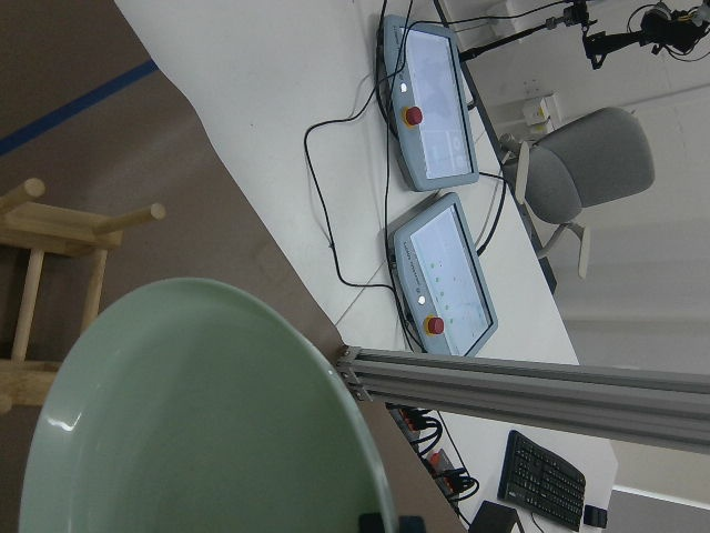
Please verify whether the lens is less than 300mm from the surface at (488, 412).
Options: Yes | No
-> No
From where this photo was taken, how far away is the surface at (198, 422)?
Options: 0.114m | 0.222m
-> 0.222m
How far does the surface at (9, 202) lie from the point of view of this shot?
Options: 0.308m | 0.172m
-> 0.308m
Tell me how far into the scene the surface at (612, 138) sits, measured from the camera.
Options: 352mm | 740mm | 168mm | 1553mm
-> 1553mm
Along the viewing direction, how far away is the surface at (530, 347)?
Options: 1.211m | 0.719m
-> 1.211m
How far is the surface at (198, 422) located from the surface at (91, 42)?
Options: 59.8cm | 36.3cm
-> 36.3cm
